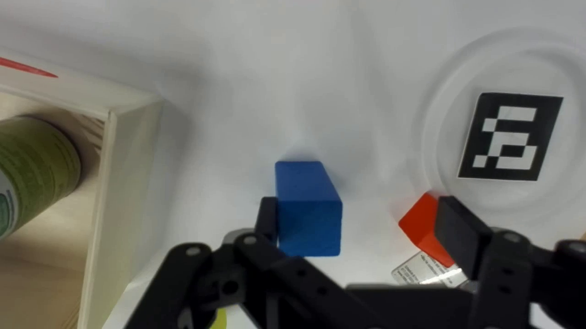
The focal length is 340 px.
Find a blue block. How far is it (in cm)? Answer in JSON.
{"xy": [310, 202], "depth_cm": 15.0}
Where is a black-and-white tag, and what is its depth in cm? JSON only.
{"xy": [515, 117], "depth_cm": 20.8}
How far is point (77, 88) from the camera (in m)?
0.16
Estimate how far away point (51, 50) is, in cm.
18.3
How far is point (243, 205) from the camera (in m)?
0.22
